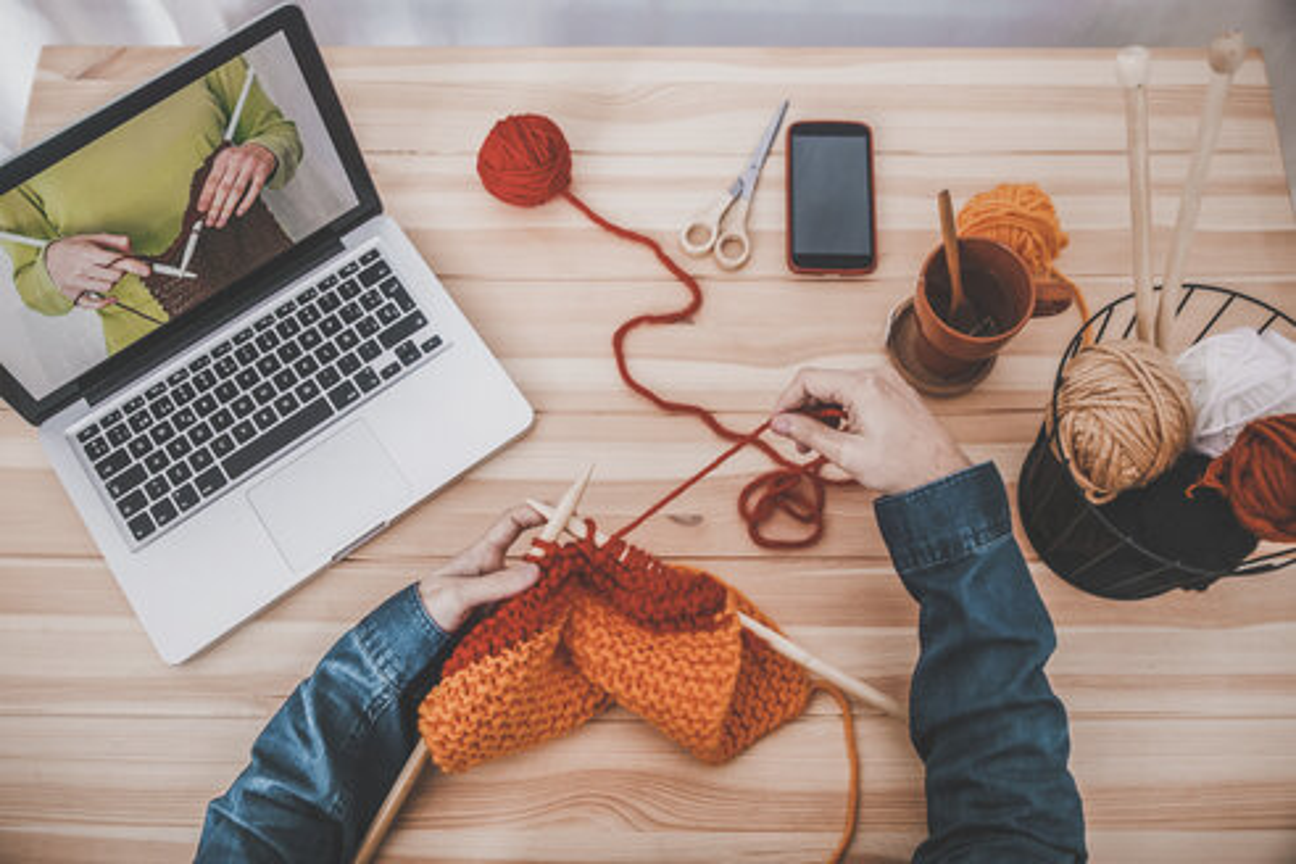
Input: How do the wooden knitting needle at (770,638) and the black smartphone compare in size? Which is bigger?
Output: The wooden knitting needle.
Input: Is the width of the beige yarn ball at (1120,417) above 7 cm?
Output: Yes.
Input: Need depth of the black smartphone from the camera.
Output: 87.9 cm.
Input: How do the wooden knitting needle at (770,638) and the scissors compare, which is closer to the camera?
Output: The wooden knitting needle.
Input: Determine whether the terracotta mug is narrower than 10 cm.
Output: Yes.
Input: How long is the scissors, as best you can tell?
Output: 14.5 cm.
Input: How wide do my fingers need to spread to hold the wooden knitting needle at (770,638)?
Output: 1.0 cm.
